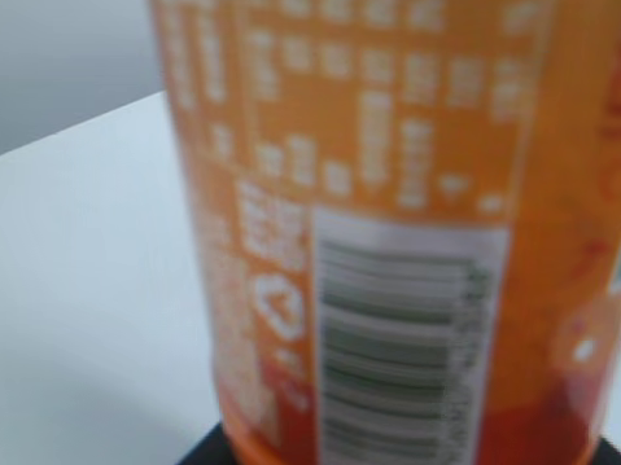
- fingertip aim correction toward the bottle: Right 0.1 cm, up 6.3 cm
